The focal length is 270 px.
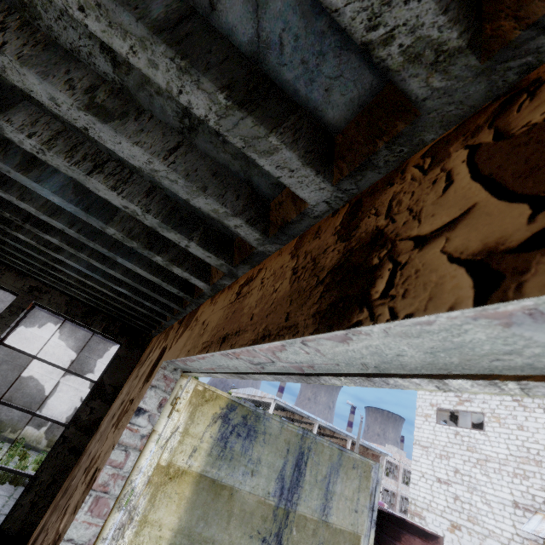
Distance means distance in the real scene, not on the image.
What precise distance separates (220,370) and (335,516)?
8.28ft

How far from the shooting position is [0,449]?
9.50 meters

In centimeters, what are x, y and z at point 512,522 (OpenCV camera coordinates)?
(1144, 1193, 1301)

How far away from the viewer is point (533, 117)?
0.56 m

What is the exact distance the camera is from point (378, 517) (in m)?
11.3

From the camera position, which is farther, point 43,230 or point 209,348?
point 43,230

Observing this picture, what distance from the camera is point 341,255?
0.91 m

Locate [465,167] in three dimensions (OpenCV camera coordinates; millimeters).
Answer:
(456, -249, 644)

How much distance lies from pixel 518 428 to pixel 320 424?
84.1 feet

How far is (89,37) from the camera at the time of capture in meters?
1.11

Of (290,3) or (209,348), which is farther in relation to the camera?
(209,348)

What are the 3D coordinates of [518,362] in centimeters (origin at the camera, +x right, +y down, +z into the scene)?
(47, 17, 53)

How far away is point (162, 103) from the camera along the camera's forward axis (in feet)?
4.07

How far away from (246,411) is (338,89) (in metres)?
3.04

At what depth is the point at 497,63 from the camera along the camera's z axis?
2.10 feet

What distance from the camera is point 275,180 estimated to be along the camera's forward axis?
4.52ft

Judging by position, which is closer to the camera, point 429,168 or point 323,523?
point 429,168

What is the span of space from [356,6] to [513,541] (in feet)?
68.6

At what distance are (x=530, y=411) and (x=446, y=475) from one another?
5952 millimetres

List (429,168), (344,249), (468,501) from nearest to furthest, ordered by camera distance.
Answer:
1. (429,168)
2. (344,249)
3. (468,501)

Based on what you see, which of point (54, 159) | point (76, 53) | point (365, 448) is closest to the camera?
point (76, 53)

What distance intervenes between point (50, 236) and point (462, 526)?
71.3 feet

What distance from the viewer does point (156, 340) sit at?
4.90 meters
